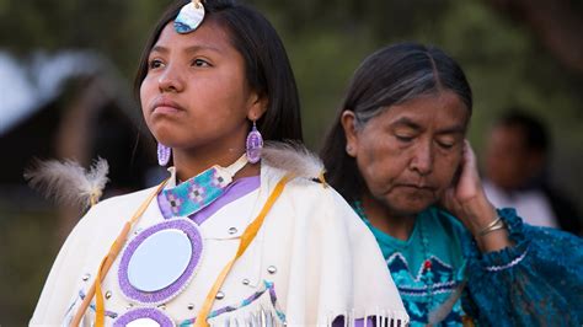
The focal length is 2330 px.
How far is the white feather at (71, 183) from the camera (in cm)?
699.8
